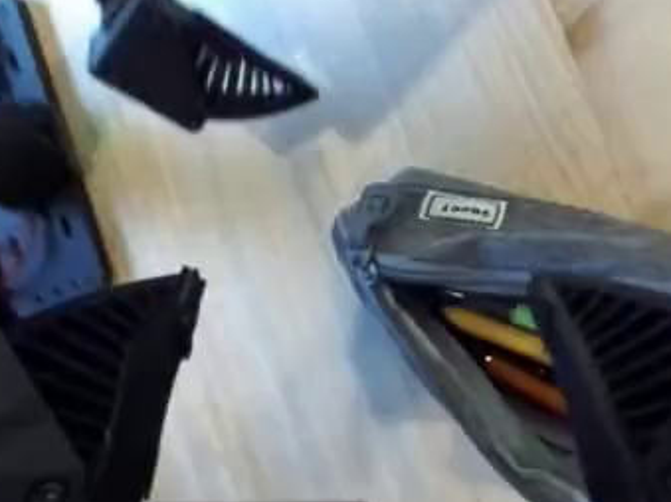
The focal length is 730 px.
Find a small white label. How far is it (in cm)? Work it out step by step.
Position in the image: (444, 206)
Edge pixels: (423, 204), (503, 214)
Size in the image = sqrt((503 - 423)^2 + (214 - 204)^2) = 81 px
Physical size: about 3.6 cm
Distance = focal length * physical size / size in the image = 730 * 3.6 / 81 = 32.4 cm
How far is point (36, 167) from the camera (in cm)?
42.9
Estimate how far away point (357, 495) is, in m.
0.391
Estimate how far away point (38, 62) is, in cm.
45.3
